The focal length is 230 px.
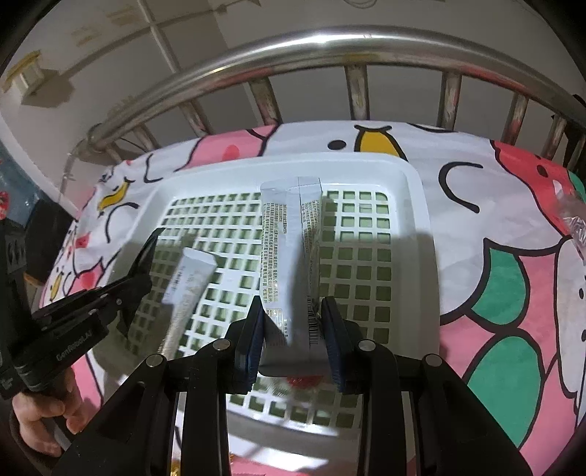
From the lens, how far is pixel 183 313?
168 mm

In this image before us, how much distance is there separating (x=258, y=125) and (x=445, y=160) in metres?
0.28

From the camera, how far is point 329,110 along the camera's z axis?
292 mm

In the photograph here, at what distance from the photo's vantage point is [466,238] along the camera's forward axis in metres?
0.16

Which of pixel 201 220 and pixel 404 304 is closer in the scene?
pixel 404 304

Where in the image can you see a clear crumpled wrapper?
(575, 220)

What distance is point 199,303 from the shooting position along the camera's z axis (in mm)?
182

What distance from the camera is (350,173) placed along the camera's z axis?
0.667 feet

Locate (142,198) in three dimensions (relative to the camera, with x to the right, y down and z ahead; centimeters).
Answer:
(-24.9, -7.7, 31.4)

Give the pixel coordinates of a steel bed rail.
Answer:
(330,48)

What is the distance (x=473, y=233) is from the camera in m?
0.16

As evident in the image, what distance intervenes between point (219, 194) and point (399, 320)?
22.3 cm

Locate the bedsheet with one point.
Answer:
[494, 238]

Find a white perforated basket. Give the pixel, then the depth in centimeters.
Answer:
(414, 205), 15.6 centimeters

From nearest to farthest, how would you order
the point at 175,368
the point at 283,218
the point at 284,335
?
the point at 175,368
the point at 284,335
the point at 283,218

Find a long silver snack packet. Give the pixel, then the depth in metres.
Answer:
(289,249), 0.123 metres

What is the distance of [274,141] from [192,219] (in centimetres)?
15.5

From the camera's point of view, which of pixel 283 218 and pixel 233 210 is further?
pixel 233 210

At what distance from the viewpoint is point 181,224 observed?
24.2 cm

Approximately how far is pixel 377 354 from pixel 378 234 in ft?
0.41

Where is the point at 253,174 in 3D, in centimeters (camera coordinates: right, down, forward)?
(-4.0, -7.5, 23.0)

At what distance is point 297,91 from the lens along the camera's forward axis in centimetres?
27.3
